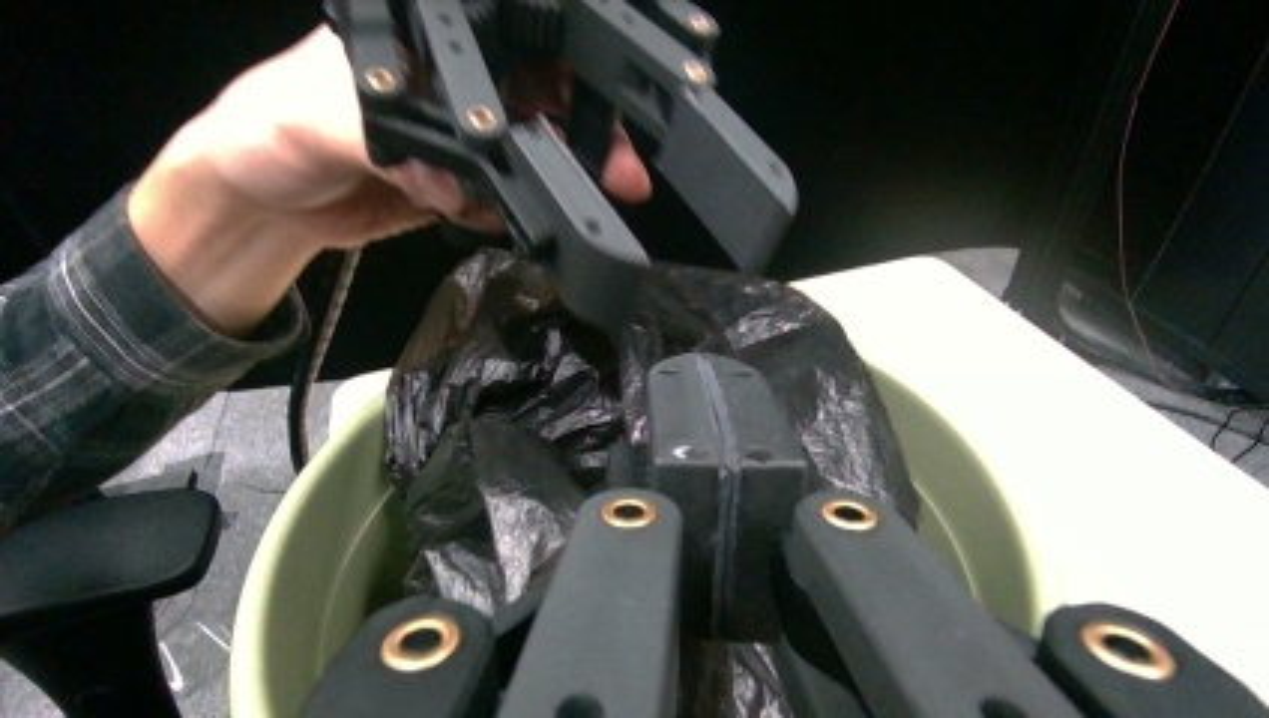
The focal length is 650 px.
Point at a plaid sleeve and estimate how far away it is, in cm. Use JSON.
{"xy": [112, 360], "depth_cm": 24.8}
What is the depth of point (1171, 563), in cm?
37.9
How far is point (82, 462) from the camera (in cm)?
27.8
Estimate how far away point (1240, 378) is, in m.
1.397
